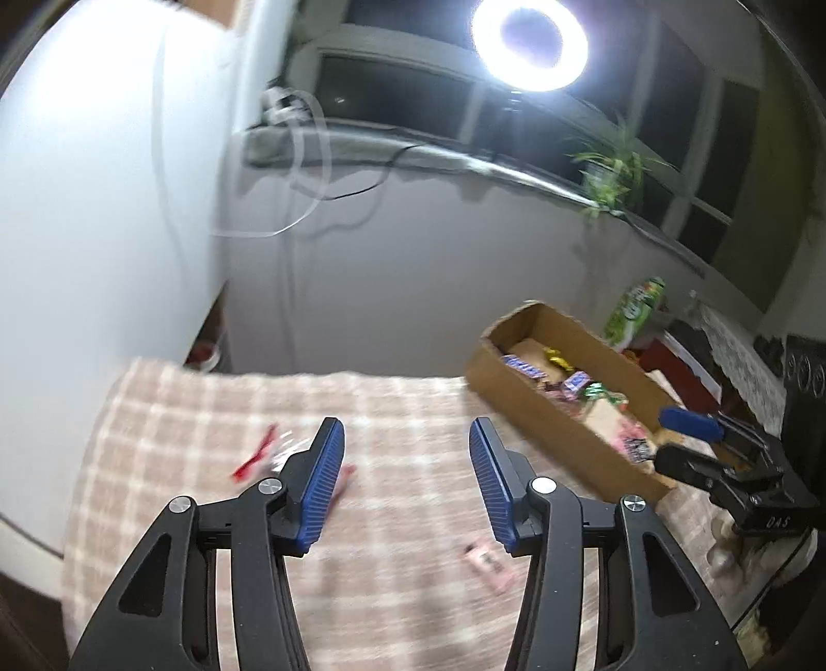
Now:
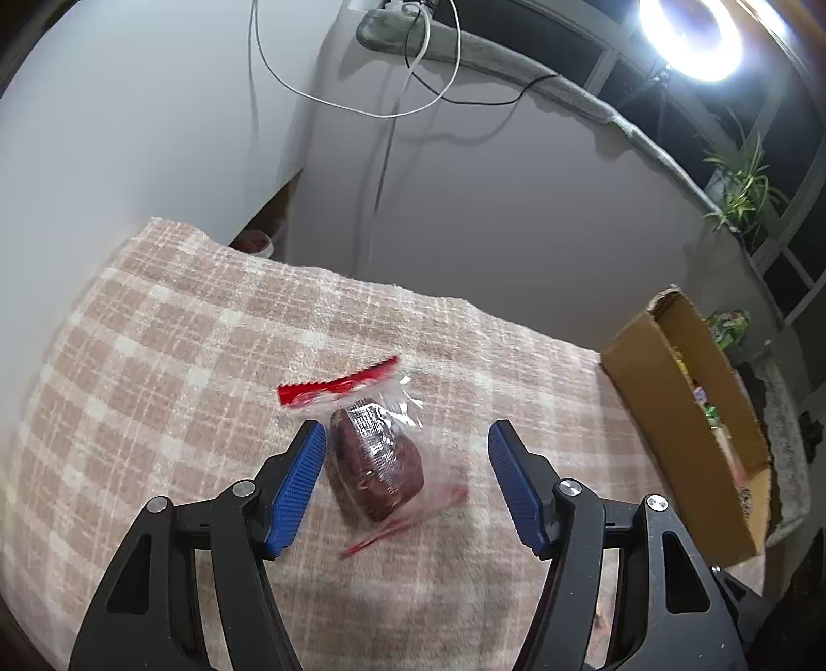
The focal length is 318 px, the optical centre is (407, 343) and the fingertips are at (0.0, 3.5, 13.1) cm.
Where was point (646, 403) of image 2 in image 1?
[511, 404]
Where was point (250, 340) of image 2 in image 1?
[219, 428]
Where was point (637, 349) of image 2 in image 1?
[484, 368]
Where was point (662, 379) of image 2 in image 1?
[508, 384]
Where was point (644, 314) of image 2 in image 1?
[478, 341]
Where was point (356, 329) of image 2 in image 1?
[279, 408]
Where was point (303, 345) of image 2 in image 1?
[250, 423]
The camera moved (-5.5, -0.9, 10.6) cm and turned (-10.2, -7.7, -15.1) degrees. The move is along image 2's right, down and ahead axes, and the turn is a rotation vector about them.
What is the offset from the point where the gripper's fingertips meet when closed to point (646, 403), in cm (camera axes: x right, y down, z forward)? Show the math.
In image 1: (511, 404)
Lens distortion: too large to triangulate
Estimated depth ≈ 18.6 cm
Right of the camera ≈ 18.0 cm
Down from the camera ≈ 4.5 cm
Offset = (right, down, depth) - fingertips = (18.0, 4.5, 18.6) - (0.0, 3.5, 13.1) = (18.0, 1.0, 5.5) cm
Would the fingertips close on that exact spot? no
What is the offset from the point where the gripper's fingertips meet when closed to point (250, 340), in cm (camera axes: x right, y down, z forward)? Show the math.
In image 1: (219, 428)
Lens distortion: too large to triangulate
Estimated depth ≈ 14.6 cm
Right of the camera ≈ -7.9 cm
Down from the camera ≈ -0.1 cm
Offset = (right, down, depth) - fingertips = (-7.9, -0.1, 14.6) - (0.0, 3.5, 13.1) = (-7.9, -3.6, 1.5) cm
Would the fingertips close on that exact spot? no
